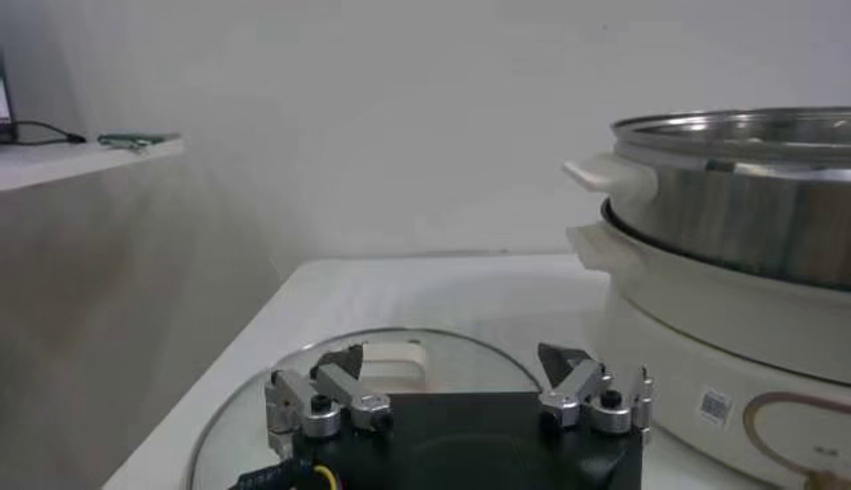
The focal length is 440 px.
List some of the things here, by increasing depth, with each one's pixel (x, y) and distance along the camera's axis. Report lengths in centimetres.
- glass pot lid: [233, 444], 34.3 cm
- glass pot lid: [797, 135], 40.9 cm

